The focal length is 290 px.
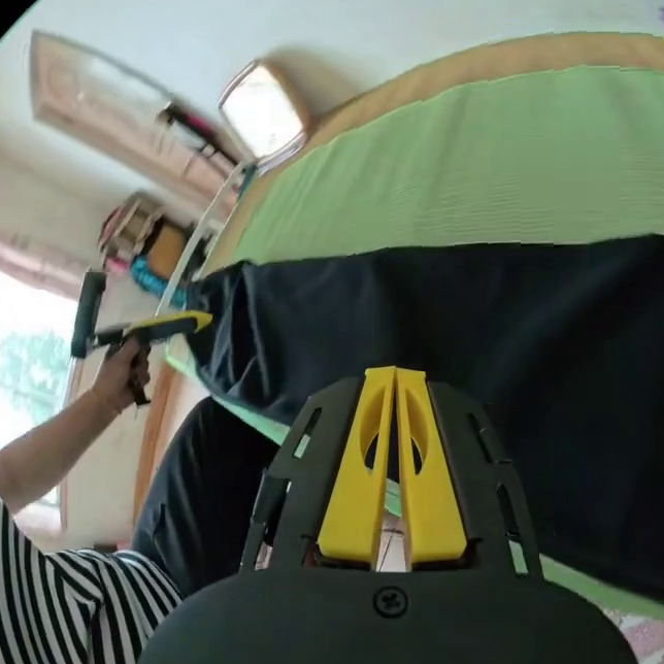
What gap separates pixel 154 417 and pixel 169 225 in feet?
6.68

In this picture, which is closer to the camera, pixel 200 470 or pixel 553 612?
pixel 553 612

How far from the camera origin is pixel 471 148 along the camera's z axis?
0.35 meters

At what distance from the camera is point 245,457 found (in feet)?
1.50

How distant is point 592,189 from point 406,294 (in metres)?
0.24

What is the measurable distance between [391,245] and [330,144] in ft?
1.81

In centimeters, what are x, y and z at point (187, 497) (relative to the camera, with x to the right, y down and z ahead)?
(-25.4, 25.7, 40.4)

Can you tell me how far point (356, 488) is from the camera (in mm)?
66

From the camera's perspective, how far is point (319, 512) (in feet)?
0.20

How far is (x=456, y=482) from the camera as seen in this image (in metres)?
0.06

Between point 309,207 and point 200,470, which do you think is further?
point 309,207

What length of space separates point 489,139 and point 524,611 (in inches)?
19.32

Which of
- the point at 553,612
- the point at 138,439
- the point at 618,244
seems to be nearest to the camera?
the point at 553,612

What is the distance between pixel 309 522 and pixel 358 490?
0.01 m

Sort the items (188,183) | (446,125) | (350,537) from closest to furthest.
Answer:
1. (350,537)
2. (446,125)
3. (188,183)

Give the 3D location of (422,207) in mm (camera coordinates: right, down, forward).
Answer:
(117, -176, 374)

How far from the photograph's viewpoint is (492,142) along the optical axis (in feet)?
1.08

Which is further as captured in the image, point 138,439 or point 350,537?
point 138,439

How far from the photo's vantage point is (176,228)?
246.7 cm

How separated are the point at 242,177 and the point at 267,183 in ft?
1.19

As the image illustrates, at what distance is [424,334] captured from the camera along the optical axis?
26.9 centimetres

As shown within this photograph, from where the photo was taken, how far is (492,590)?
0.03 m

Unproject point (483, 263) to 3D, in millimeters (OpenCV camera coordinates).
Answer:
(146, -73, 259)
